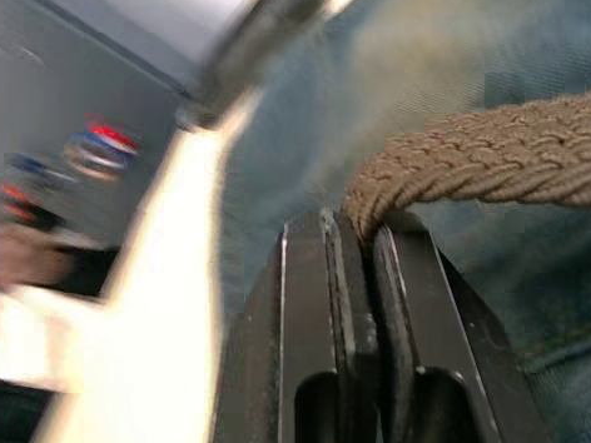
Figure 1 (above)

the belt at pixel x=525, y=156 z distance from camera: 2.6in.
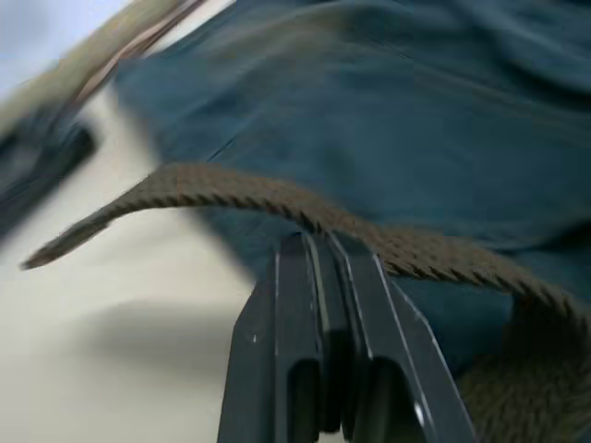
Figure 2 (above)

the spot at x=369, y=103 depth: 8.6in.
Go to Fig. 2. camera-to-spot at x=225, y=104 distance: 10.3in.
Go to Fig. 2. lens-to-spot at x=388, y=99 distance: 8.5in.
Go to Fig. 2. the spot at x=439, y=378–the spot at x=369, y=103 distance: 7.5in.
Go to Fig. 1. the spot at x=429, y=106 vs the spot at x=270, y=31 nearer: The spot at x=429, y=106.
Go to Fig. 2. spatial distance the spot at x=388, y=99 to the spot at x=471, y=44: 2.5in.
